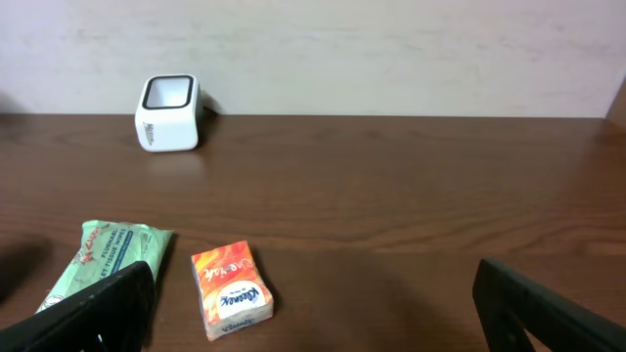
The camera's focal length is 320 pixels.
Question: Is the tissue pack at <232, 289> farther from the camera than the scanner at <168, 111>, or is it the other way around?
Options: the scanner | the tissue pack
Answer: the scanner

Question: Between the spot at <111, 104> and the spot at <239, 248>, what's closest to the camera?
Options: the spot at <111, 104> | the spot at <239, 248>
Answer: the spot at <239, 248>

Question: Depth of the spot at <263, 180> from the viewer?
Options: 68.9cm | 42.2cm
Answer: 42.2cm

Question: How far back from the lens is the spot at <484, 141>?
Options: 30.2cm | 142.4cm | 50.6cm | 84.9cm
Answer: 50.6cm

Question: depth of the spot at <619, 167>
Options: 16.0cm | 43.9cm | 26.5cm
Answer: 43.9cm

